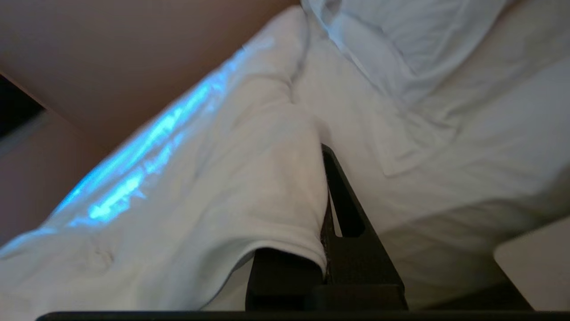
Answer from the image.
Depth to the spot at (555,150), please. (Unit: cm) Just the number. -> 38.1
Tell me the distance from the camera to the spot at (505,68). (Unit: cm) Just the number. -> 44.3
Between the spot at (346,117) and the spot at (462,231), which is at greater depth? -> spot at (346,117)
